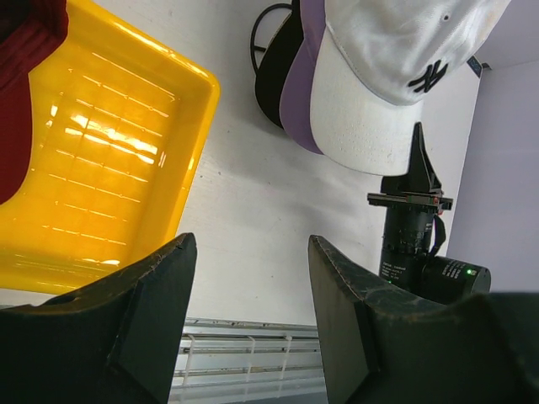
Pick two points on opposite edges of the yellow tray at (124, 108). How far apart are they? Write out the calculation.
Physical size ~ 15.2 cm
Edge pixels: (33, 140), (188, 190)
Size in the image = sqrt((188 - 33)**2 + (190 - 140)**2) = 163 px
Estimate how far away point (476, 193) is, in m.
0.840
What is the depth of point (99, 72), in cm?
33.8
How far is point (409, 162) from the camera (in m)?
0.378
